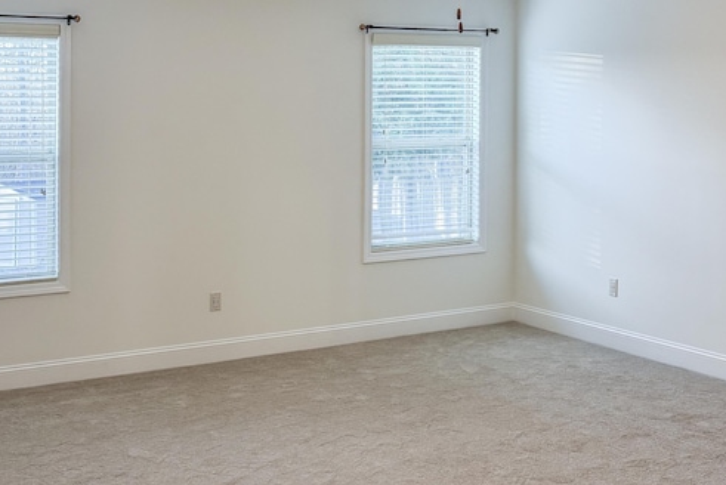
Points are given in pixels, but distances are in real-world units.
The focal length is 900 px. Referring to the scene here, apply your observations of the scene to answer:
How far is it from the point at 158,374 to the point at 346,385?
1163 millimetres

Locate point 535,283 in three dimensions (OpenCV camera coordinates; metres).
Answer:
(1.28, 0.30, 6.65)

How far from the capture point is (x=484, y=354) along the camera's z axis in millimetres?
5864

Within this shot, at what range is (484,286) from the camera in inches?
266

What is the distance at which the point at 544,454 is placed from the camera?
13.2 ft

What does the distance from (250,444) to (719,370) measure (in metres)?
2.84

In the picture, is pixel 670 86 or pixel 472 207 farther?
pixel 472 207

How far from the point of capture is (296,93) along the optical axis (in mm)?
5867

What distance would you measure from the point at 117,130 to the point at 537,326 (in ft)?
10.8

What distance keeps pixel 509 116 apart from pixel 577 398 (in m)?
2.57

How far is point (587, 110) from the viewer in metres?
6.09

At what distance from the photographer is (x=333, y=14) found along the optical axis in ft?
19.5

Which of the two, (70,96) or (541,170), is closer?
(70,96)

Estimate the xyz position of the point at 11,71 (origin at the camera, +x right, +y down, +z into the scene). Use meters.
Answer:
(-1.96, -0.95, 5.00)

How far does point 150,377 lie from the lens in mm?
5331

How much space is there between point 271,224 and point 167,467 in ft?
7.47

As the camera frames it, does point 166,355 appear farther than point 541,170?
No

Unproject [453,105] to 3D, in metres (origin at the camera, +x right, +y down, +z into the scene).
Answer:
(0.65, -0.98, 6.50)

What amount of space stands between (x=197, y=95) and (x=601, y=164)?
267 centimetres

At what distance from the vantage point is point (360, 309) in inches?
245

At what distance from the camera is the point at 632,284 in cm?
582
